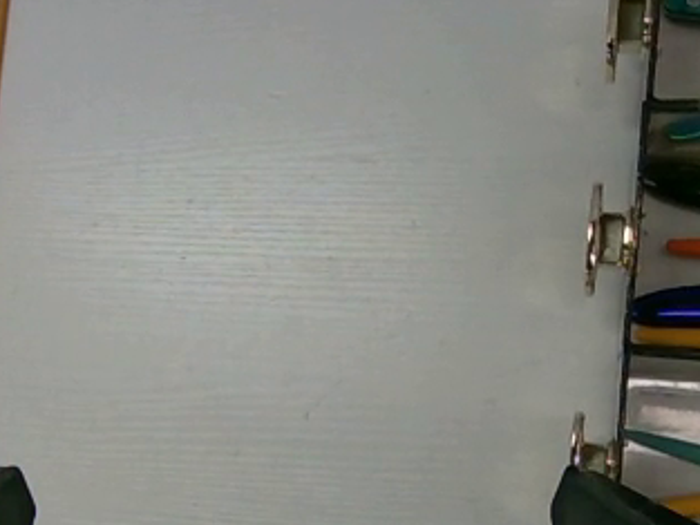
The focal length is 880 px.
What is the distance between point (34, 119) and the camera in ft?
1.396

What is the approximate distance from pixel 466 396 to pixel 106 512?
167mm

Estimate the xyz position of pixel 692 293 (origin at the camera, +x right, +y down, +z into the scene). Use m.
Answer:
(0.124, 0.012, 0.329)

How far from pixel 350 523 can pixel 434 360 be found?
0.245 feet

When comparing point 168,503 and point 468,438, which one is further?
point 168,503

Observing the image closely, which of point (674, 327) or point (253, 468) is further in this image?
point (253, 468)

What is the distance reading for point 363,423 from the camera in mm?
358

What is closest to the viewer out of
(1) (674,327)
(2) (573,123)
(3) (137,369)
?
(1) (674,327)

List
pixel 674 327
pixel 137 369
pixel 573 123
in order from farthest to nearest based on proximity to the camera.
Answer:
pixel 137 369, pixel 573 123, pixel 674 327

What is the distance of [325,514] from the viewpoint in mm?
354

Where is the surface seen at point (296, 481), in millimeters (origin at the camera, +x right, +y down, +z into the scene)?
(-22, 91, 360)

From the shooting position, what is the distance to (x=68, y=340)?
1.306 feet

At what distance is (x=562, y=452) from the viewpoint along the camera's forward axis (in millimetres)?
337

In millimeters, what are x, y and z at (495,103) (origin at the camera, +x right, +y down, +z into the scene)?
(58, -63, 372)

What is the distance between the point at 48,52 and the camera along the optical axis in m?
0.431

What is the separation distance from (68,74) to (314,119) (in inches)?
5.04

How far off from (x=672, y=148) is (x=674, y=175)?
1.0 cm

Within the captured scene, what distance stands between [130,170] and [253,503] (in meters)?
0.162

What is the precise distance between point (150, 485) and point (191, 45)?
0.201m

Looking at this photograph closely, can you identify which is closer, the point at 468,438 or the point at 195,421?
the point at 468,438

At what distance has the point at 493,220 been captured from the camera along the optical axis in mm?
362

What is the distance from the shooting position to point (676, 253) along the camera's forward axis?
0.338 m

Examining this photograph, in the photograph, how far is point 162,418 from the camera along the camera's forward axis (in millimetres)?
379
